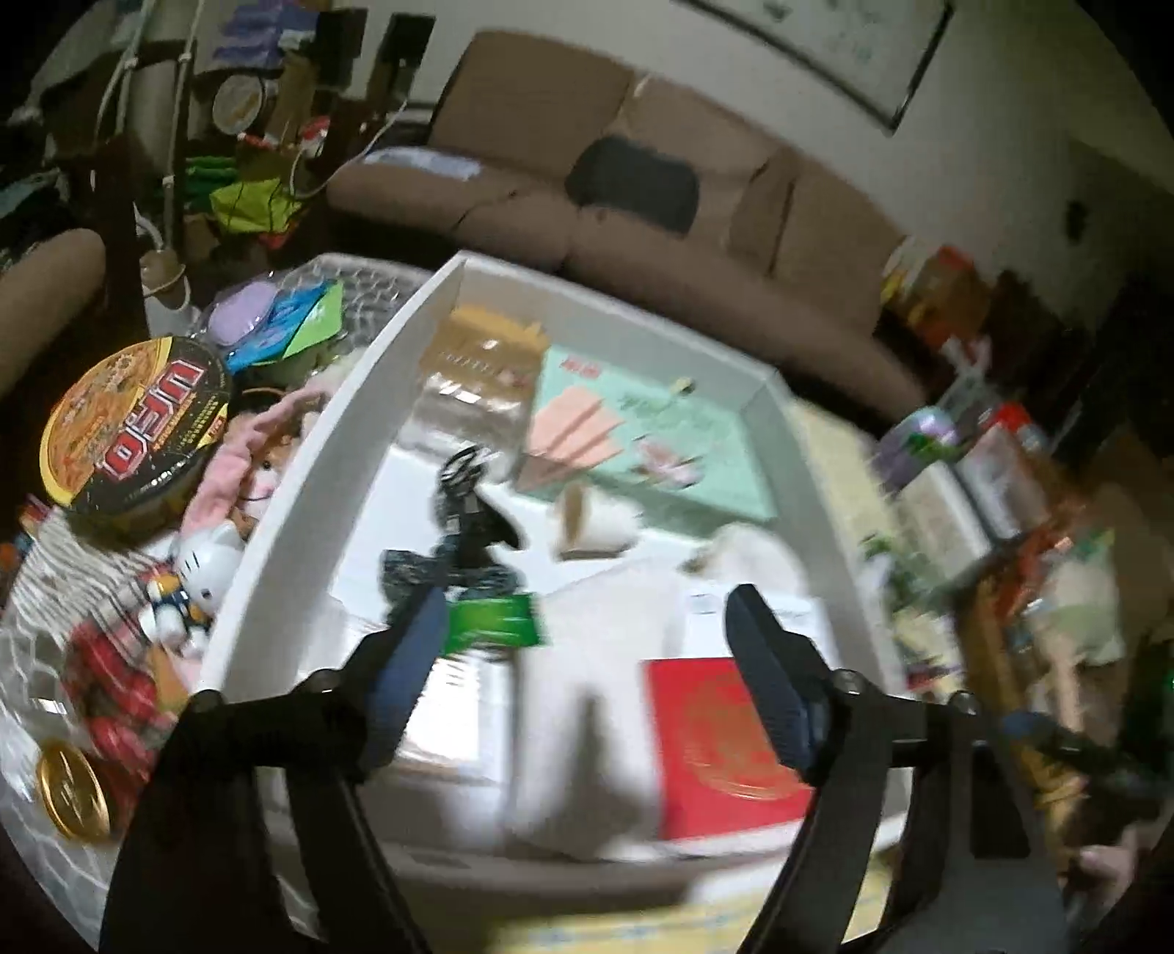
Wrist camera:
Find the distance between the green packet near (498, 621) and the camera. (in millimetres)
Depth: 213 millimetres.

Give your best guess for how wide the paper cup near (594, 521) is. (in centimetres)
That'd be about 6.2 centimetres.

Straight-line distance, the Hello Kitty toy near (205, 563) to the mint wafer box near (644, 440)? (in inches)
~11.6 inches

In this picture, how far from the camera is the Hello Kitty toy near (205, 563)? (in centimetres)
Close to 13.7 centimetres.

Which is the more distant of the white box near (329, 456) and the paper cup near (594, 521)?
That's the paper cup.

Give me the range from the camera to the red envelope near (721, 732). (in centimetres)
Roughly 18.0 centimetres.

